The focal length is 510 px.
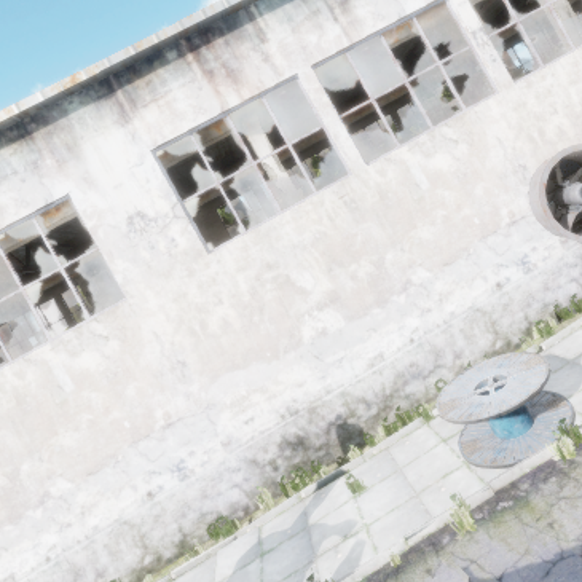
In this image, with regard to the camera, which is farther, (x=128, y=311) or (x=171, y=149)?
(x=171, y=149)

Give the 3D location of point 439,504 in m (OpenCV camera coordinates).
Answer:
(2.38, 3.34, 8.72)

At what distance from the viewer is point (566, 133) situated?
38.1 ft

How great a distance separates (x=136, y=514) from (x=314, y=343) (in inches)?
206

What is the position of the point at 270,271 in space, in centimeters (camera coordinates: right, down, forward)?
(-46, -49, 1143)

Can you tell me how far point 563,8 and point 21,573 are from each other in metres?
20.0

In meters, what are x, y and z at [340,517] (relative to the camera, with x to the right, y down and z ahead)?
(0.90, 4.00, 9.90)

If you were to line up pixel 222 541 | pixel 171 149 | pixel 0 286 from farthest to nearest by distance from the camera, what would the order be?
1. pixel 0 286
2. pixel 171 149
3. pixel 222 541

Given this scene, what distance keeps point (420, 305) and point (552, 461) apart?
4.39 meters

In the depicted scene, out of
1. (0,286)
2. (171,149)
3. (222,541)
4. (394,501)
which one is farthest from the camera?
(0,286)

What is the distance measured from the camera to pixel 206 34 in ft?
35.5

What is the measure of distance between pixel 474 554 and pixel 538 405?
128 inches

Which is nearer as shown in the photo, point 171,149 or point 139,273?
point 139,273

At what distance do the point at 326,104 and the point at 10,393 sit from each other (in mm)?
9258

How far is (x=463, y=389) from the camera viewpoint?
9682 millimetres

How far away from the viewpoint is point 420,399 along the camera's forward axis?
12.0 metres

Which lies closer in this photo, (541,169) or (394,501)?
(394,501)

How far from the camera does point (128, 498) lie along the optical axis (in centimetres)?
1168

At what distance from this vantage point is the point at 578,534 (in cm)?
675

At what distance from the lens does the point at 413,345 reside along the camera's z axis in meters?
11.8

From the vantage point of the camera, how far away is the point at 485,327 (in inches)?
469

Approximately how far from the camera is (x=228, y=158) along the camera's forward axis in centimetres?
2764

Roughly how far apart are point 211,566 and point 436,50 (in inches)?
1121
